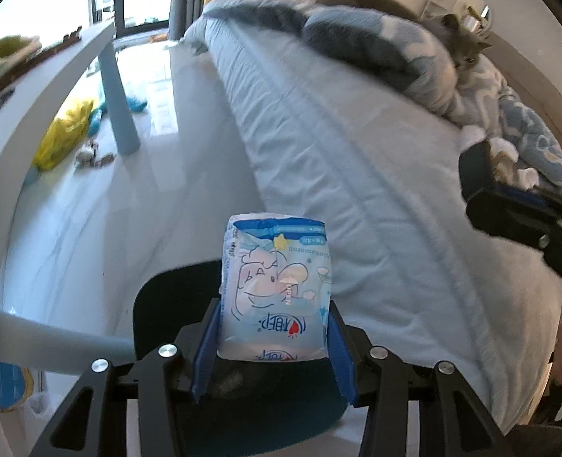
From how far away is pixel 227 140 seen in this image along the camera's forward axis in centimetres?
76.5

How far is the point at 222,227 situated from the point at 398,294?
19.21 inches

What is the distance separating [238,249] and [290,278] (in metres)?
0.029

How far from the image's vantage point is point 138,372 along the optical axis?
2.26 inches

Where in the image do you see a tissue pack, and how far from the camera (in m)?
(276, 286), 0.107 m

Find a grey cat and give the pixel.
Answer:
[467,50]

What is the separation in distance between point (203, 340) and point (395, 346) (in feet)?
0.562

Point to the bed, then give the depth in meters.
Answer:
[353,180], 0.228 meters

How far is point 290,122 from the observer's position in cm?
30.6

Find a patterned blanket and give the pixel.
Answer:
(510, 113)

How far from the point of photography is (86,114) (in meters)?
0.644

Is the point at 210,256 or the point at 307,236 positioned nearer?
the point at 307,236

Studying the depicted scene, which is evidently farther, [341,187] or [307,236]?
[341,187]

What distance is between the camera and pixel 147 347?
203 mm

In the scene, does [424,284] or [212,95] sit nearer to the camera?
[424,284]

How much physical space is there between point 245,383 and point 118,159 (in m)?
0.749

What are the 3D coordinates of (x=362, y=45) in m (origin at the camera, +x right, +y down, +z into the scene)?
(0.103, -0.230, 0.226)

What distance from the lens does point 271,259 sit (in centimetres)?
11.3

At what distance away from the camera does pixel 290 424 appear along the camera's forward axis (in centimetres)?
21.0

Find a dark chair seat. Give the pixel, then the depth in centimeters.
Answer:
[172,290], 24.1 centimeters

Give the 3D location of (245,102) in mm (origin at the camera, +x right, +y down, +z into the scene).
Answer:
(-70, -256, 438)

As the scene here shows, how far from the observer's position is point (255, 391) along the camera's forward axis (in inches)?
15.85
